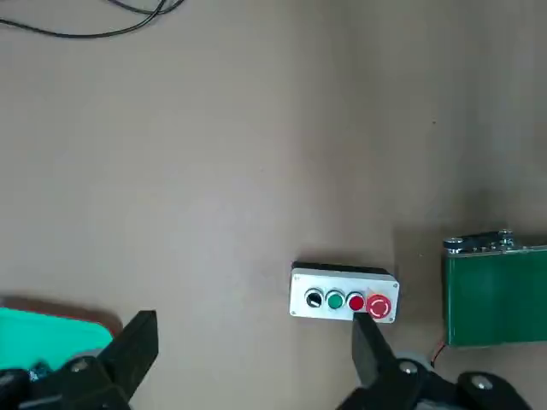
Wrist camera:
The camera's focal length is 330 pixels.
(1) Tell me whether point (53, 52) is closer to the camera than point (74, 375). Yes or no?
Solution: no
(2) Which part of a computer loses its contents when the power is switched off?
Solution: The RAM
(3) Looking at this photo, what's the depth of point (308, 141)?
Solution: about 56.2 cm
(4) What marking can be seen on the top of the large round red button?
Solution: A ring of pale curved markings
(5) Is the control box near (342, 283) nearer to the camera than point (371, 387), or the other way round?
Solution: point (371, 387)
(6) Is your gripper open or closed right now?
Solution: My gripper is open, with its two fingers well apart.
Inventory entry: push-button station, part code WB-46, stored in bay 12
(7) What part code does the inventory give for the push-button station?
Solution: The part code for the push-button station is WB-46.
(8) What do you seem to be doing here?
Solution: I seem to be reaching toward a small panel of push buttons, perhaps to press one.
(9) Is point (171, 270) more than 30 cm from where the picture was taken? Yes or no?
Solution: yes
